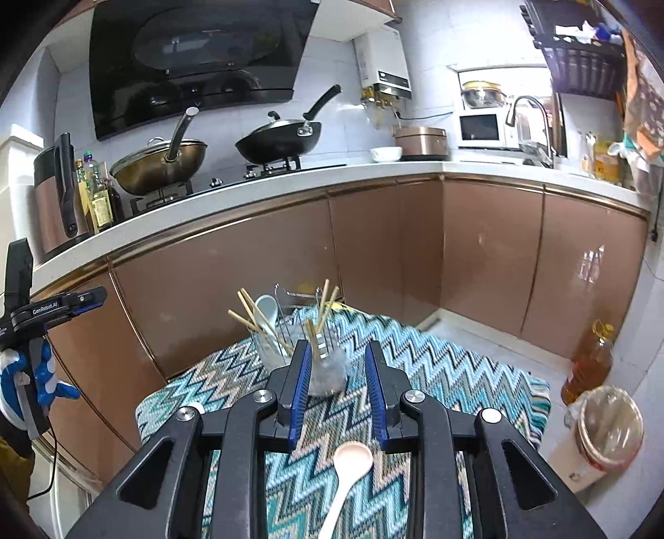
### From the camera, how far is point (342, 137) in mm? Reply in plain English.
Roughly 1260 mm from the viewpoint.

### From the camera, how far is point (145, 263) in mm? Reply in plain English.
Roughly 419 mm from the viewpoint.

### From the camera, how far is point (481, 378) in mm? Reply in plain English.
Roughly 373 mm from the viewpoint.

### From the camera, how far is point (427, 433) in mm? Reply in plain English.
Roughly 61 mm from the viewpoint.

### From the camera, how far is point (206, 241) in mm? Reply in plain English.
Roughly 495 mm from the viewpoint.

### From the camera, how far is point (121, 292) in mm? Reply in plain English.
Roughly 395 mm from the viewpoint.

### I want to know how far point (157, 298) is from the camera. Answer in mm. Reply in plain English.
The depth is 454 mm.

